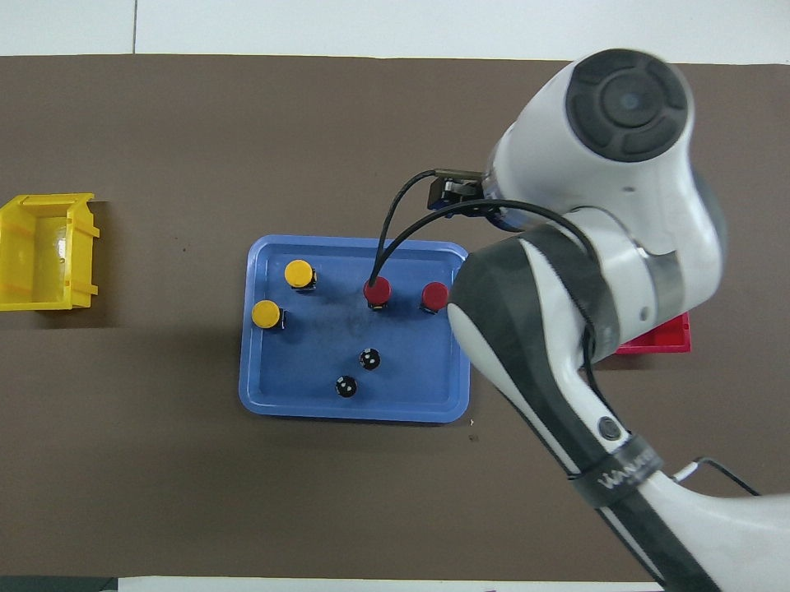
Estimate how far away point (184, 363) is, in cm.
84.7
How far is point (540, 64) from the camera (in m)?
0.895
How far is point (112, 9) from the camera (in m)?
0.913
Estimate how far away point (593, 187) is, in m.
0.339
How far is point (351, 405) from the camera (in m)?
0.814
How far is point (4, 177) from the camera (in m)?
0.880
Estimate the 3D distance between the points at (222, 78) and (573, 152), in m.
0.718
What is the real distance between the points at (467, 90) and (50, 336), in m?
0.745
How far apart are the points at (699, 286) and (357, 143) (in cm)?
63.0
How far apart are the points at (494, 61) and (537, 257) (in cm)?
64.7
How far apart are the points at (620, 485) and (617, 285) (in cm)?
12.0
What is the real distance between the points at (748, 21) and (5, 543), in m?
1.394
